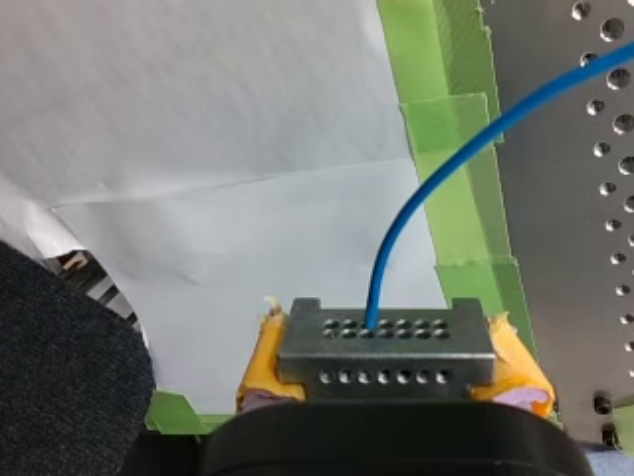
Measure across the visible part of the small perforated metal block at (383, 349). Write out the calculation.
Real size ≈ 4.1 cm
Endpoints: (280, 349), (492, 349)
Size in pixels = 492 - 280 = 212 px
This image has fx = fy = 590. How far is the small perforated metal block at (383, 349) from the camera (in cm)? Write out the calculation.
Depth = focal length * real size / size in pixels = 590 * 4.1 / 212 = 11.4 cm
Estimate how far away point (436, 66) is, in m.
0.257
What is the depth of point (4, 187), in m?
0.403
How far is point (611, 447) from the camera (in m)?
0.374
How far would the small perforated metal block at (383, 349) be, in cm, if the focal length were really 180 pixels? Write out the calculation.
Depth = focal length * real size / size in pixels = 180 * 4.1 / 212 = 3.5 cm
